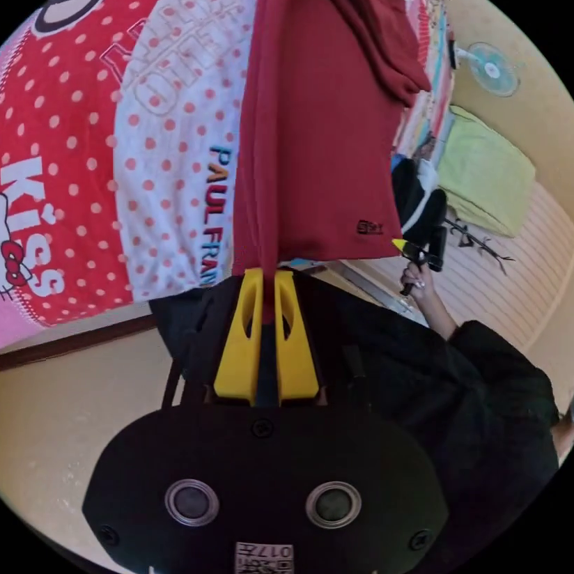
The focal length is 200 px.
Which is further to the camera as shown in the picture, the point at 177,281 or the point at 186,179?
the point at 177,281

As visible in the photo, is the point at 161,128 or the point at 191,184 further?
the point at 191,184

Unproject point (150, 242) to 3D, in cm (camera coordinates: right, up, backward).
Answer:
(-10.1, 3.2, -12.1)

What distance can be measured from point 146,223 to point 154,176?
3.4 cm

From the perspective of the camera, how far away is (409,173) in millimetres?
436

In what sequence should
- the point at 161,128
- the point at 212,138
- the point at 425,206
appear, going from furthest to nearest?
the point at 425,206 → the point at 212,138 → the point at 161,128

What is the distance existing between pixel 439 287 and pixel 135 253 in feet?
8.110

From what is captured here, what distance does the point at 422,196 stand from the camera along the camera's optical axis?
0.549m

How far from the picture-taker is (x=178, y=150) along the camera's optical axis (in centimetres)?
9.9

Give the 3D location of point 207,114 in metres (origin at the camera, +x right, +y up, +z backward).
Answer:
(-0.054, 0.120, -0.097)

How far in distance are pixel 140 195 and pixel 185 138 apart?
0.162 ft

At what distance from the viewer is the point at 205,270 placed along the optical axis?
0.612 ft

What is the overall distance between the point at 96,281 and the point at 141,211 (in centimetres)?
6.5

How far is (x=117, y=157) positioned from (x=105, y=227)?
46 mm

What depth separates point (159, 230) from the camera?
0.122 meters

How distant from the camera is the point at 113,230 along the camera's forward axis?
94 millimetres

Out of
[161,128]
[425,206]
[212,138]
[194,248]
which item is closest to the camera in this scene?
[161,128]

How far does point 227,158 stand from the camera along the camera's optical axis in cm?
13.1

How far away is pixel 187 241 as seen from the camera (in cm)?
14.9

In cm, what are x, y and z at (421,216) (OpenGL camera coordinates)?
(49.9, 24.6, -59.7)

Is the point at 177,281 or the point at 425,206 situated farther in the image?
the point at 425,206

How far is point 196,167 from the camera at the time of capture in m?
0.117

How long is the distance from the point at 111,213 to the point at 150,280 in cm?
6.8
